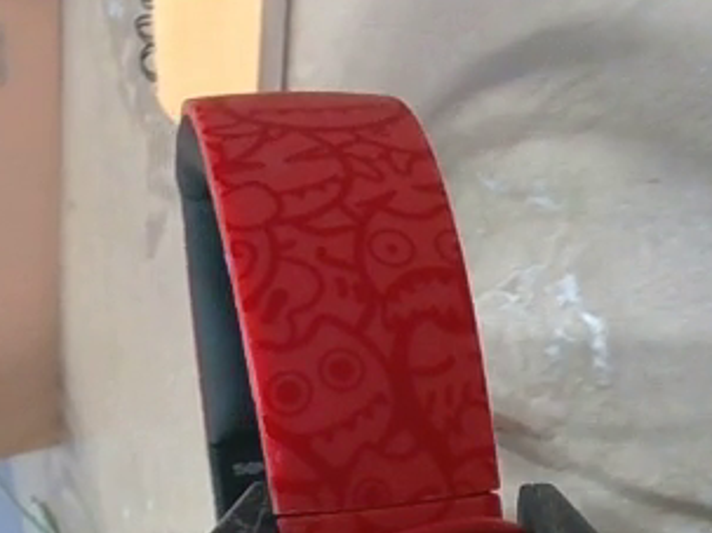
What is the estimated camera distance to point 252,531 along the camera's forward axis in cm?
11.8

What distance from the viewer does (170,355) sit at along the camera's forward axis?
1.394 ft

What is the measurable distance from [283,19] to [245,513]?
0.181 meters

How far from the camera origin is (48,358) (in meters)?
0.625

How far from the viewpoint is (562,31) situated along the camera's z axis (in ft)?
0.604

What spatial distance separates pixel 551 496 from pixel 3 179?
1.491 ft

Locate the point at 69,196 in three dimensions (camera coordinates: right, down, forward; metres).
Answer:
(-0.145, -0.034, 0.537)

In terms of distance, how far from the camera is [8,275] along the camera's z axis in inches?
22.56

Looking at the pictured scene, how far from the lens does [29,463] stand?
2.674 ft

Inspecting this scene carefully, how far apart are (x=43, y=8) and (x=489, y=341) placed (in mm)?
343

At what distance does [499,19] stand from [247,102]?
2.39 inches

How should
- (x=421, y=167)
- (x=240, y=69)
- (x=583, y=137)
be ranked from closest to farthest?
(x=421, y=167) → (x=583, y=137) → (x=240, y=69)

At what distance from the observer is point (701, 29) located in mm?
156

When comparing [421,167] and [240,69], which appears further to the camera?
[240,69]

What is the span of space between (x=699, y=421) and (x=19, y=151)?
0.432m

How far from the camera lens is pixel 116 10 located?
1.361ft

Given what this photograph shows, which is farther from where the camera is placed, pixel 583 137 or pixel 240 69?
pixel 240 69

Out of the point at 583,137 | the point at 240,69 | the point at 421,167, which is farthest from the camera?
the point at 240,69

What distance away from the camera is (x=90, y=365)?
1.830ft

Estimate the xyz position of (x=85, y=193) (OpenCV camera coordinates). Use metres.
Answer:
(-0.129, -0.033, 0.508)

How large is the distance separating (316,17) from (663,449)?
14.7 centimetres

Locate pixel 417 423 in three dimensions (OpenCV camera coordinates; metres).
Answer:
(0.008, 0.020, 0.129)
